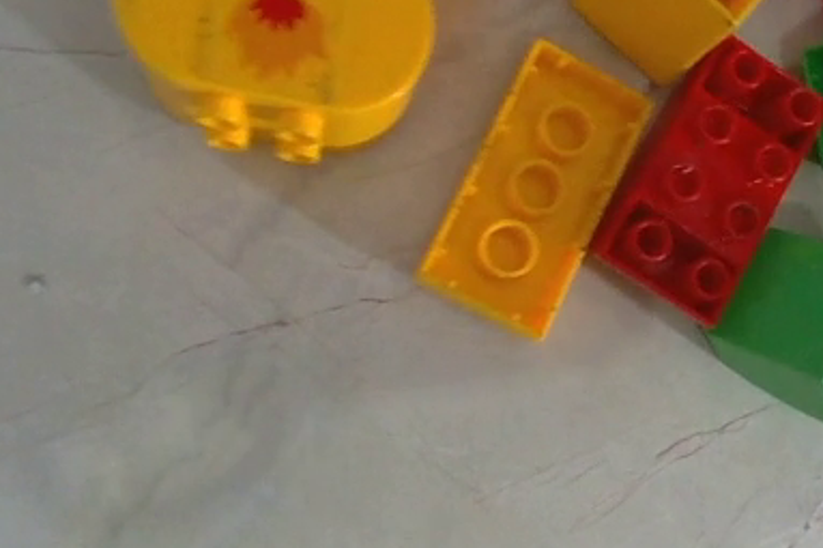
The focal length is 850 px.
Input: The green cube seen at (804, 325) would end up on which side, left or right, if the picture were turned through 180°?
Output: Left
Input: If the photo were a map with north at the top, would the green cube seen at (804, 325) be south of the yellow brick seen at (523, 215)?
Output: Yes
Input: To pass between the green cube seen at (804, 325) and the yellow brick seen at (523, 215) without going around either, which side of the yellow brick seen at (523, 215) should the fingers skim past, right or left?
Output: Right
